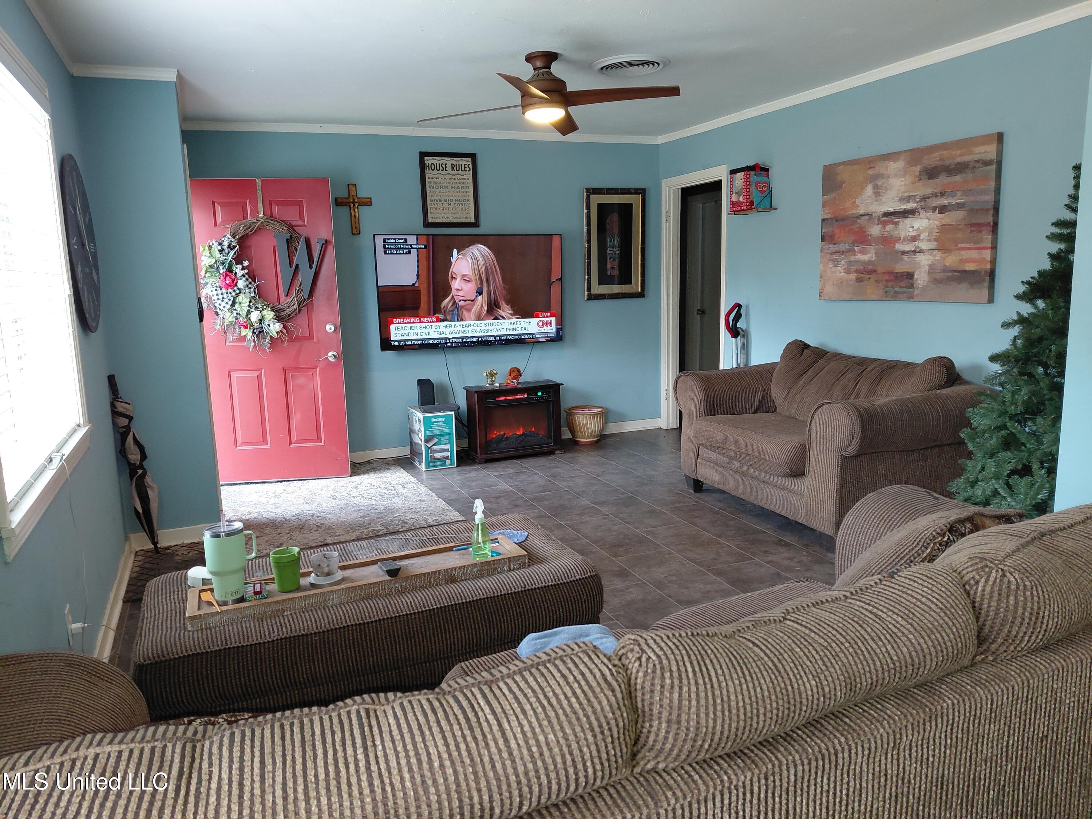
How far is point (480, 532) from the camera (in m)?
2.49
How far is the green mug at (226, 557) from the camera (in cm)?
223.8
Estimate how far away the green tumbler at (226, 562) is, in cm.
223.8
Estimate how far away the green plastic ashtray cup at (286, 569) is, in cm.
230.1
